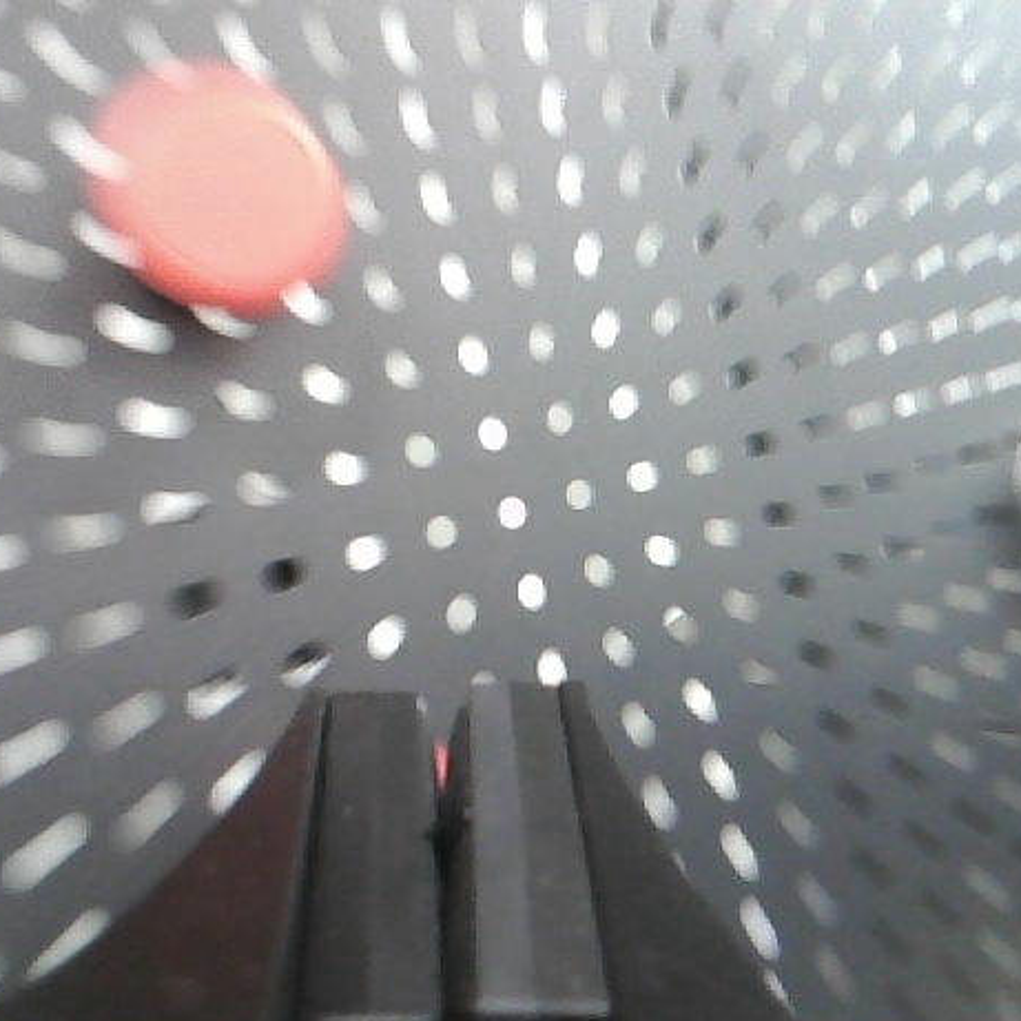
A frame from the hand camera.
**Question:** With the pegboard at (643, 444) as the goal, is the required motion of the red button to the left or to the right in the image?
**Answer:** right

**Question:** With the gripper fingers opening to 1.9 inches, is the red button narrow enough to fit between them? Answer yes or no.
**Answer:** yes

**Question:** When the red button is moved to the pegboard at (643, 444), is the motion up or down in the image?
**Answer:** down

